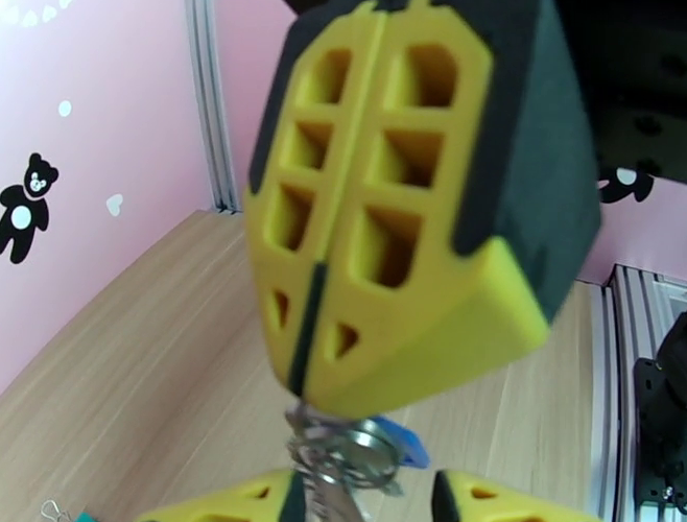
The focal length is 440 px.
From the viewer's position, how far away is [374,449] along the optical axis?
7.7cm

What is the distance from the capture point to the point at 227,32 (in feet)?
2.19

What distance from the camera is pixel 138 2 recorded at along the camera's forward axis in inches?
21.31

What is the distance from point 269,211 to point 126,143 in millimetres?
668

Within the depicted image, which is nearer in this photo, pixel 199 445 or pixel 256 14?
pixel 199 445

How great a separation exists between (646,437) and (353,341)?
446mm

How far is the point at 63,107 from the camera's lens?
0.49 m

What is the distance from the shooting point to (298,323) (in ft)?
0.21

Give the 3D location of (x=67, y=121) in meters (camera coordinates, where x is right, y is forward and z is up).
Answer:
(-0.398, 0.500, 0.200)

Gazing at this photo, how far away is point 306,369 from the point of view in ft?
0.21

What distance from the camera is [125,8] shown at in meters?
0.52

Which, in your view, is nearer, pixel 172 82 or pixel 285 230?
pixel 285 230

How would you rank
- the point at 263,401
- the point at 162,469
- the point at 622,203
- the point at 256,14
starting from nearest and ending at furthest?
the point at 162,469 < the point at 263,401 < the point at 622,203 < the point at 256,14

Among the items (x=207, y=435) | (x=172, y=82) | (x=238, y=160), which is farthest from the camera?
(x=238, y=160)

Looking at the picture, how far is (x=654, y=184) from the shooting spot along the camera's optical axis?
19.90 inches

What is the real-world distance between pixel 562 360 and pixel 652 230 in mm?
291

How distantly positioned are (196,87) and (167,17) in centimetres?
15.4

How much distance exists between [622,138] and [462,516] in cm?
8.4

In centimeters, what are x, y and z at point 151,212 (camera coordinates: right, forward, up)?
(-33.4, 70.3, 8.5)

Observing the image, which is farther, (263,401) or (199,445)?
(263,401)

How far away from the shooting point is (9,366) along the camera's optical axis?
45.6 centimetres

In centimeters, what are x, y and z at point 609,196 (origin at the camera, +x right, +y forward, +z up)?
(38.6, 54.6, 9.7)

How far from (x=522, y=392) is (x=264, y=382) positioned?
0.903 feet
